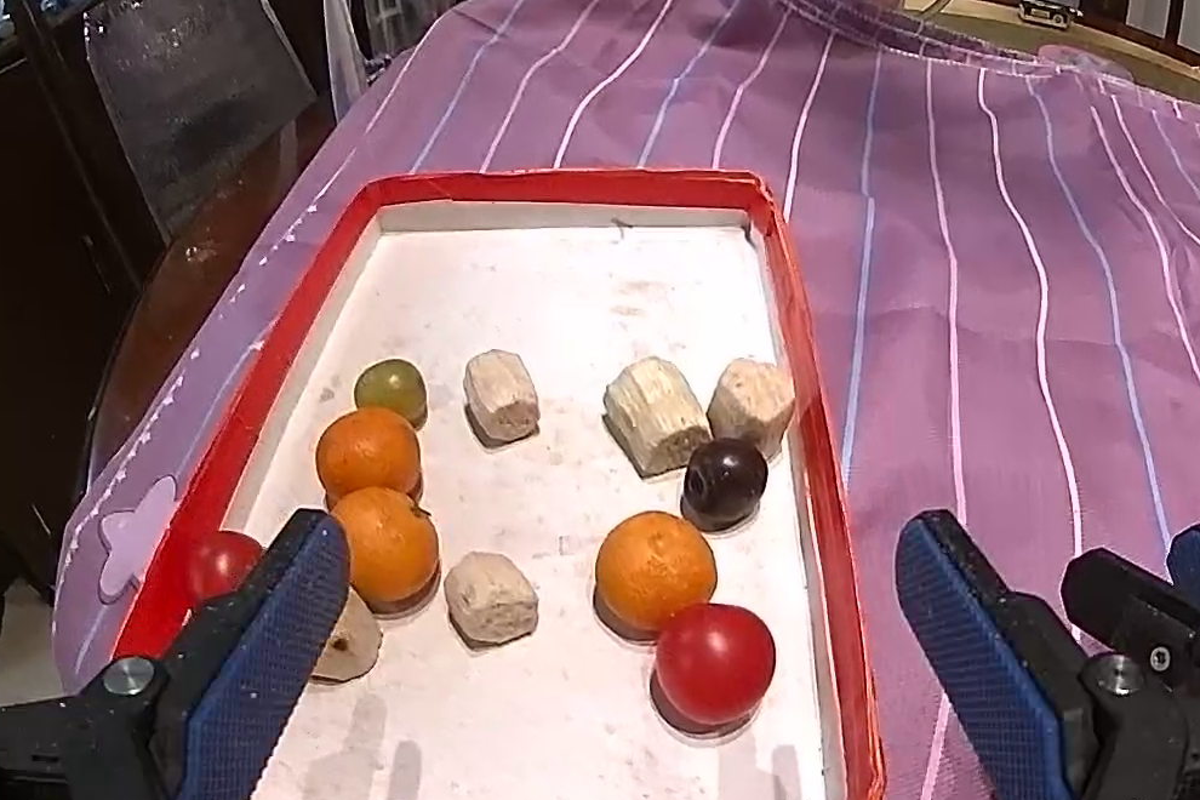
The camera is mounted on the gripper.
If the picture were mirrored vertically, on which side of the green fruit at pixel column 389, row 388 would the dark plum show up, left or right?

right

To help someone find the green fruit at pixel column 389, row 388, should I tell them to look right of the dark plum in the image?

no

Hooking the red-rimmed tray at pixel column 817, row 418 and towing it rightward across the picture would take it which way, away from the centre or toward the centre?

away from the centre

